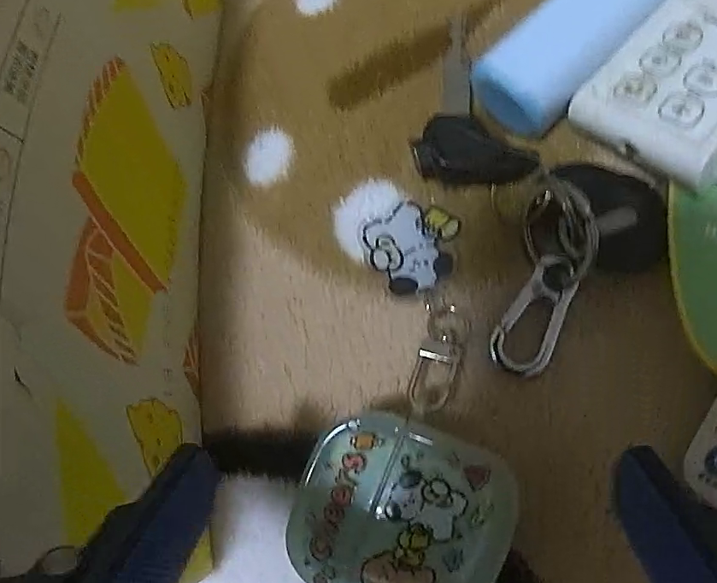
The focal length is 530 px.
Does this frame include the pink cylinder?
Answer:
No.
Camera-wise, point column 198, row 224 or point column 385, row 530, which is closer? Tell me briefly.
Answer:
It's point column 385, row 530.
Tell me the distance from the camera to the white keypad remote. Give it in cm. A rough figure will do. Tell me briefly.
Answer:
Roughly 12 centimetres.
